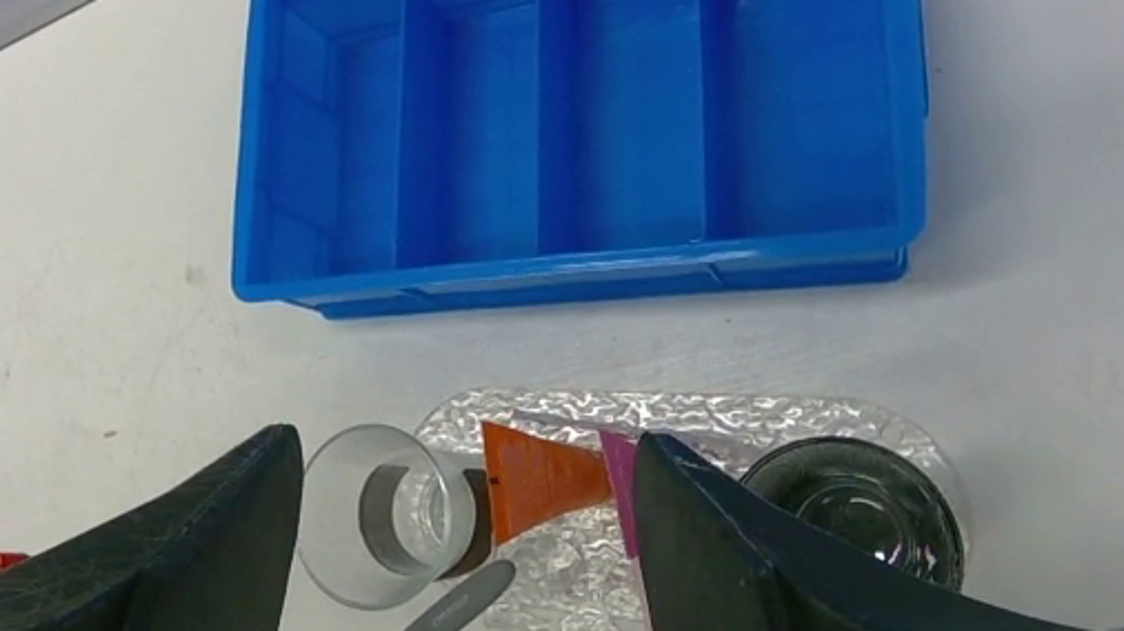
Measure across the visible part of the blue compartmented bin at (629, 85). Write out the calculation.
Physical size ≈ 34.9 cm
Edges: (245, 88), (921, 41)
Size in pixels = √((921 - 245)² + (88 - 41)²) = 678 px
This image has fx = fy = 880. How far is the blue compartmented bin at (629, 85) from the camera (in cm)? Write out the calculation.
Depth = focal length · physical size / size in pixels = 880 · 34.9 / 678 = 45.3 cm
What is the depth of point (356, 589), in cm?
40.0
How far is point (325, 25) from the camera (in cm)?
54.3
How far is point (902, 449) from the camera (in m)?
0.408
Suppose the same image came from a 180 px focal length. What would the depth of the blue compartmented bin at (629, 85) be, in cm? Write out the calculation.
Depth = focal length · physical size / size in pixels = 180 · 34.9 / 678 = 9.3 cm
